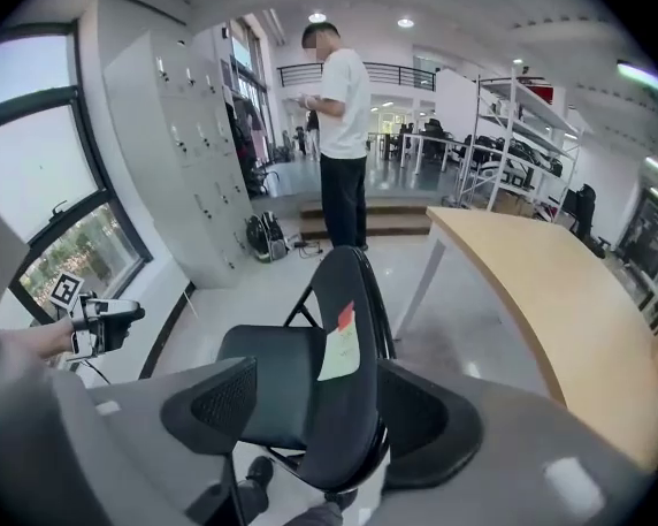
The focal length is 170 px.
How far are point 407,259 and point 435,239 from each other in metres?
1.03

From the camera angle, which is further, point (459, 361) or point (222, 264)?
point (222, 264)

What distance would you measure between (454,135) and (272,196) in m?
5.08

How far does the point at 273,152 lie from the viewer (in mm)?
4807

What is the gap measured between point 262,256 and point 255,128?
1962 mm

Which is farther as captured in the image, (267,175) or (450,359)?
(267,175)

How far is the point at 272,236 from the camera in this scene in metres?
1.43

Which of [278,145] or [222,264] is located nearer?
[222,264]

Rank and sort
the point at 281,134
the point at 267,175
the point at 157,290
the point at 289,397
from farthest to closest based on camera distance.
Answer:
1. the point at 281,134
2. the point at 267,175
3. the point at 157,290
4. the point at 289,397

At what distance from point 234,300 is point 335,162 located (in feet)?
3.91

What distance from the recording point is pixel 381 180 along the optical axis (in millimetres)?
2685

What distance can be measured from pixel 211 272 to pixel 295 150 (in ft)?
17.21

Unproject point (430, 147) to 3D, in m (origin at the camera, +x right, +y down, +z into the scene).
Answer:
(2.347, -2.636, 3.355)

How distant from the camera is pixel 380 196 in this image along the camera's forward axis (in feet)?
7.01

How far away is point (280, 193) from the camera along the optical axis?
223.7cm

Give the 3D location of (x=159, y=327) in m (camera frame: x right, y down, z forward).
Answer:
(-1.210, 0.448, 0.870)

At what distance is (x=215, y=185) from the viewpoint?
109.3cm

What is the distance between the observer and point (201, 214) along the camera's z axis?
940 millimetres

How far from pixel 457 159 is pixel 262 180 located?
5.29m

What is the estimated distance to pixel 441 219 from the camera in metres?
0.46

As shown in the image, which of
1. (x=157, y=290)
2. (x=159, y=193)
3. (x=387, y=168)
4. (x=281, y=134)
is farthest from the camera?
(x=281, y=134)

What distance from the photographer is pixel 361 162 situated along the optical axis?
100.2 cm

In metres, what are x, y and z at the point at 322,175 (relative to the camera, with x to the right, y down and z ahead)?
(-0.034, -0.556, 1.050)
